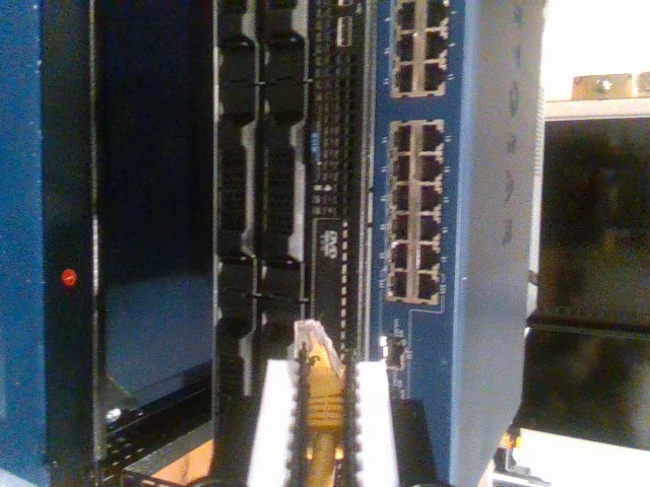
* **camera-to-point at (474, 93) distance (inches):** 11.6
* **camera-to-blue switch at (457, 203) distance (inches):** 11.3
* **camera-to-point at (364, 207) distance (inches):** 11.7
* **camera-to-point at (140, 193) distance (inches):** 17.0
* **camera-to-point at (192, 316) distance (inches):** 19.7
* **camera-to-point at (349, 49) distance (inches):** 11.6
